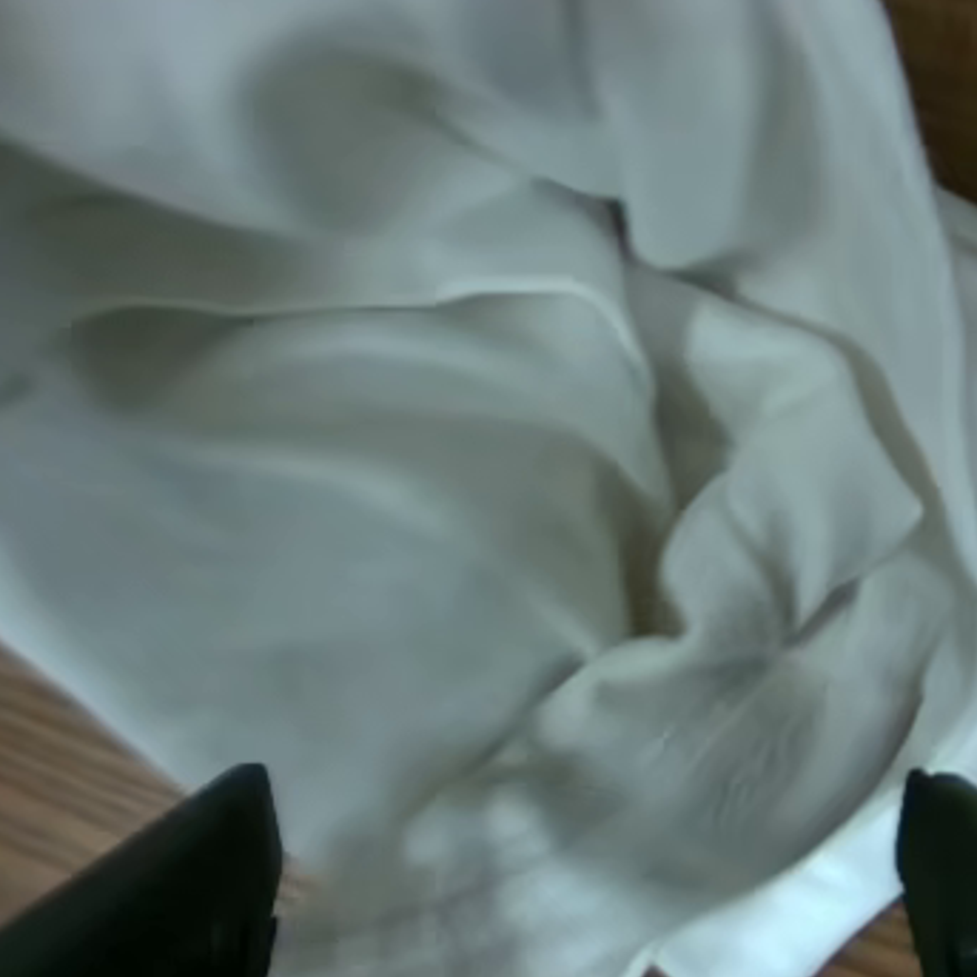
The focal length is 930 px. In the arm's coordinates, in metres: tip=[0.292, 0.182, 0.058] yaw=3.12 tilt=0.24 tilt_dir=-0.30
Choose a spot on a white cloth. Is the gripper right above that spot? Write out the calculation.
White cloth: at (385, 331)
Spot straight below the gripper: (690, 582)
Offset right in the image ≈ -0.054 m
Offset up in the image ≈ 0.034 m
Image right, in the arm's axes = (cos(yaw), sin(yaw)) = (cos(3.12), sin(3.12)) = (-1.000, 0.022)
Image up, in the arm's axes = (-sin(yaw), cos(yaw)) = (-0.022, -1.000)
Move = offset right × image right + offset up × image up = -0.054 × (-1.000, 0.022) + 0.034 × (-0.022, -1.000) = (0.053, -0.035) m
New position = tip + move = (0.292, 0.182) + (0.053, -0.035) = (0.345, 0.147) m
Length of the move = √(0.053² + (-0.035)²) = 0.064 m
Lined up (within 0.02 m)? 0.064 ≥ 0.02, so no
